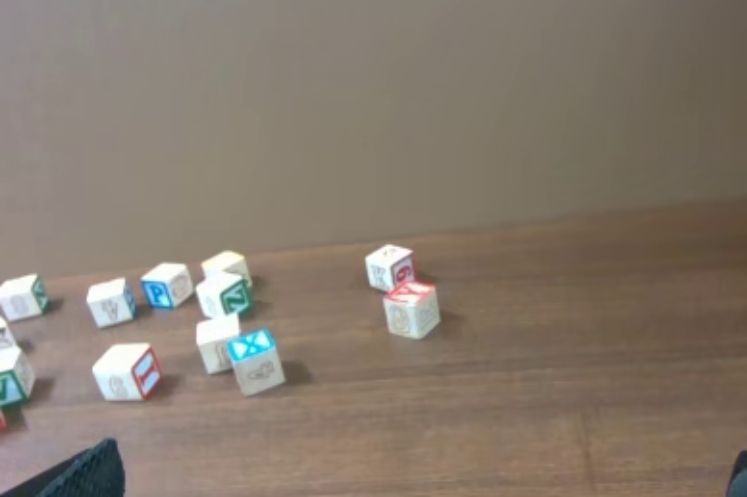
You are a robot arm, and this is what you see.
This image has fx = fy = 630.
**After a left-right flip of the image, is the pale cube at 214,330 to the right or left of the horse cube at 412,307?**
Right.

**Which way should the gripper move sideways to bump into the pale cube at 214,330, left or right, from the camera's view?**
Left.

